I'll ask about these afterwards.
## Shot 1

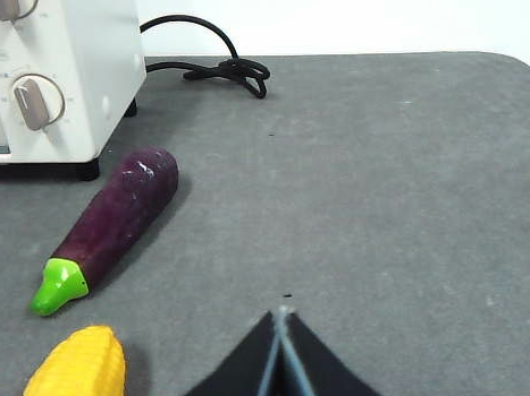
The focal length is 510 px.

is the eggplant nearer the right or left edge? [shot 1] left
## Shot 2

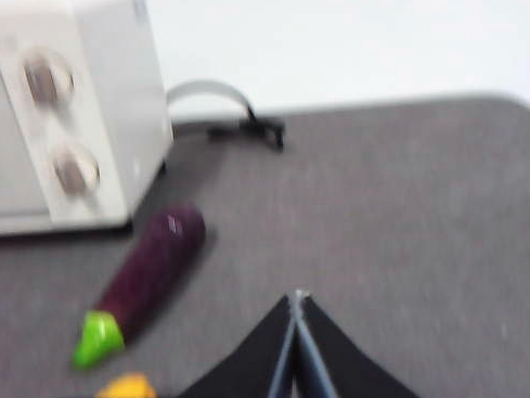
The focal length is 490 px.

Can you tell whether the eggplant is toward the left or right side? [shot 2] left
